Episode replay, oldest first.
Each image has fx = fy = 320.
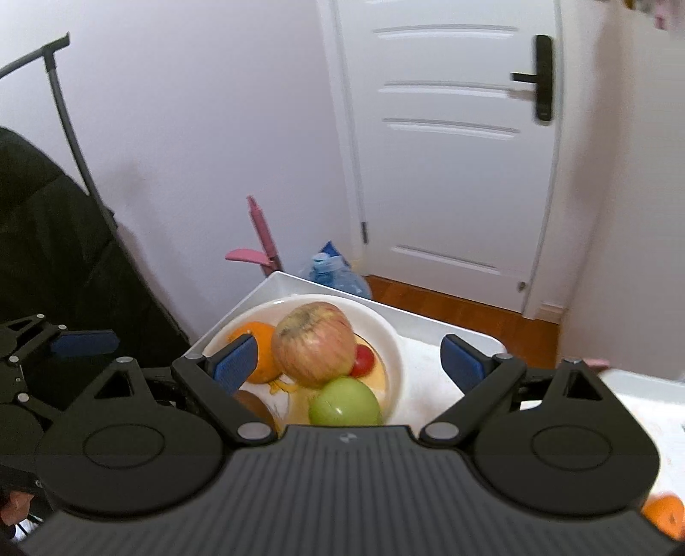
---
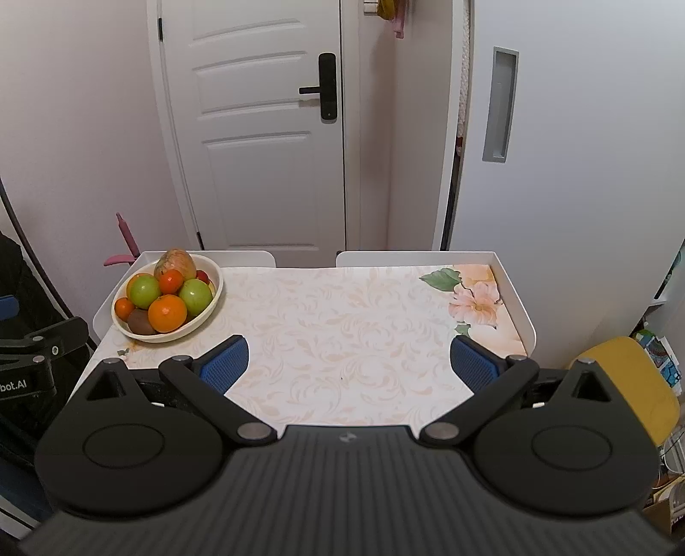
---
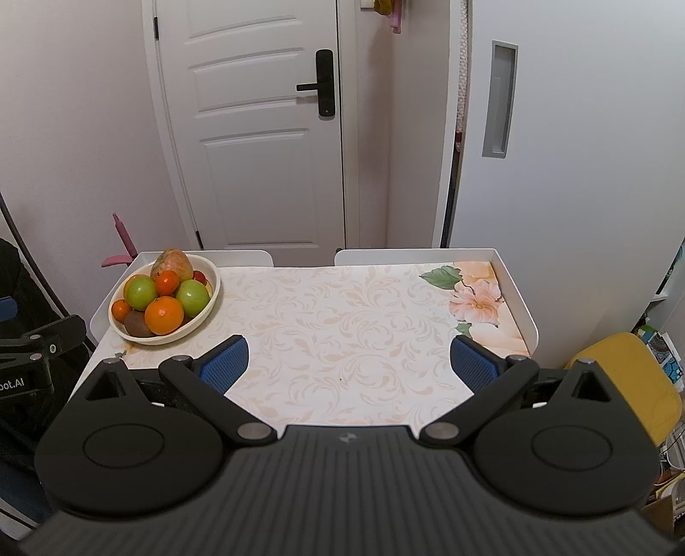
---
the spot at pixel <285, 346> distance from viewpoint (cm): 40.4
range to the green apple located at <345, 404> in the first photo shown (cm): 21.4
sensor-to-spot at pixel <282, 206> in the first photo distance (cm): 104.0
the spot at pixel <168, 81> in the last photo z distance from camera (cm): 104.5
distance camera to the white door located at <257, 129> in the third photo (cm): 120.4
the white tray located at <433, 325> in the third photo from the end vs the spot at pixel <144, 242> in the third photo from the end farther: spot at pixel <144, 242> in the third photo from the end
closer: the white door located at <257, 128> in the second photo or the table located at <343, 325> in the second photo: table
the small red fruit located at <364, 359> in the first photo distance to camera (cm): 27.8
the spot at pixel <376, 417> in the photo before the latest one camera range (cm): 32.4
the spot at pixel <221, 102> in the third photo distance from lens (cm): 112.5
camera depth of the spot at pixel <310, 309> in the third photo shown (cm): 45.7
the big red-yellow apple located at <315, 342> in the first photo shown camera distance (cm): 22.9
